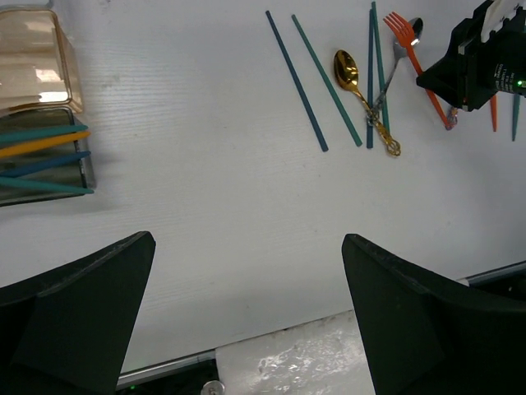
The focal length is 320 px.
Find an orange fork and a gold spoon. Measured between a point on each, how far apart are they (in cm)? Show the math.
Orange fork: pixel (403, 29), depth ≈ 43.2 cm
Gold spoon: pixel (346, 69), depth ≈ 40.3 cm
Difference across the image ≈ 10.9 cm
Depth difference = 43.2 − 40.3 = 2.9 cm
Total distance = √(difference across the image² + depth difference²) = √(10.9² + 2.9²) = 11.3 cm
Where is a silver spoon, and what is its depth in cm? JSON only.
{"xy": [400, 53], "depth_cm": 43.8}
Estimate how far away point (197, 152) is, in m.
0.376
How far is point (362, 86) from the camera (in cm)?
43.1
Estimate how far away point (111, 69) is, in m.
0.345
